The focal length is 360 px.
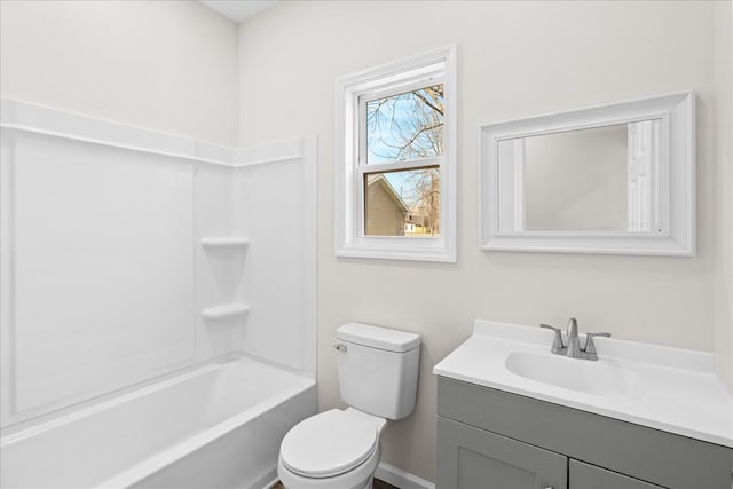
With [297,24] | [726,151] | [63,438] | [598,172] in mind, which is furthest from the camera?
[297,24]

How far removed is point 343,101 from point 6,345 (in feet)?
6.41

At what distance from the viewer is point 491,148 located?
1606 millimetres

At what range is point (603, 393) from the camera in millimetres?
1275

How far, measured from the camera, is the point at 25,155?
1616 millimetres

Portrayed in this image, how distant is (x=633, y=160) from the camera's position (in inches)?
52.7

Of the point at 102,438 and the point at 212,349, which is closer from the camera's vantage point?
the point at 102,438

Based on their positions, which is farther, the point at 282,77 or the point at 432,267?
the point at 282,77

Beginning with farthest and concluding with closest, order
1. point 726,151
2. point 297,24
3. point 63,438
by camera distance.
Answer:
1. point 297,24
2. point 63,438
3. point 726,151

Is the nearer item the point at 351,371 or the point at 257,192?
the point at 351,371

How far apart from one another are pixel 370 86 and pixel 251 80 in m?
1.02

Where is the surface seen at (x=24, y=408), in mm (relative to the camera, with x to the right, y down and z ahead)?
(-1517, 727, 1619)

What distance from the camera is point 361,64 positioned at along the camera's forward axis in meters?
2.01

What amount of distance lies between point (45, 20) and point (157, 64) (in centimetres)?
52

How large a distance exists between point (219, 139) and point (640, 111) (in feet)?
7.69

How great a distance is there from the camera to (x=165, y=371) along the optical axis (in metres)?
2.16

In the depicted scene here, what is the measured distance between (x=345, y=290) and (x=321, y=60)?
137 cm

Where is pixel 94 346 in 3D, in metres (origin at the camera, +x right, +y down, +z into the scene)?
(-1.38, 0.52, 1.85)

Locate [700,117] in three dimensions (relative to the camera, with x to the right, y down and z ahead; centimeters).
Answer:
(112, -43, 123)

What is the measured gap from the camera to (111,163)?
1914 millimetres

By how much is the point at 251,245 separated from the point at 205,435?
1228 millimetres

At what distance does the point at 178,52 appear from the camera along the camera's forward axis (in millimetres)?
2256

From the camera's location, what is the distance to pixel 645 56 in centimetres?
131
